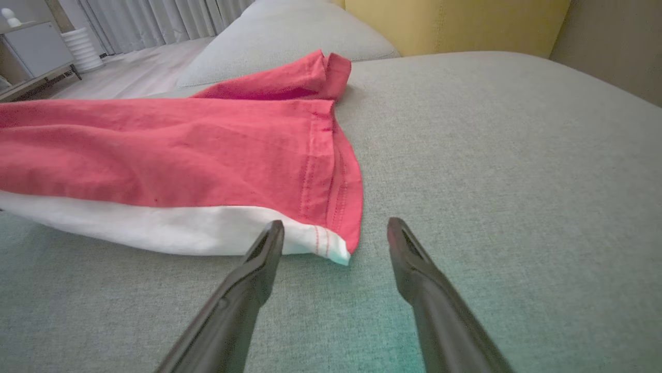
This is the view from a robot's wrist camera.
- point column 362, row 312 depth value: 132 mm.
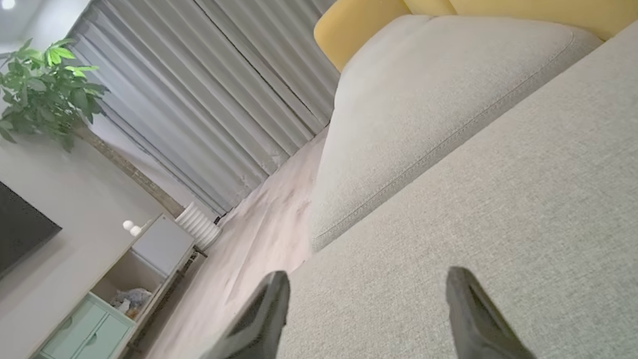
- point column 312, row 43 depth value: 3690 mm.
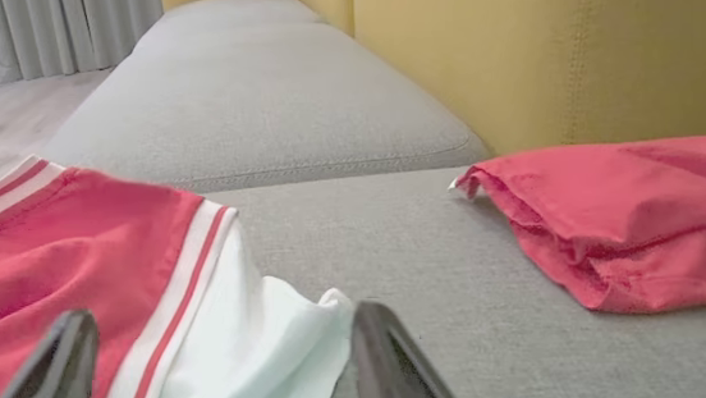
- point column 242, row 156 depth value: 688 mm.
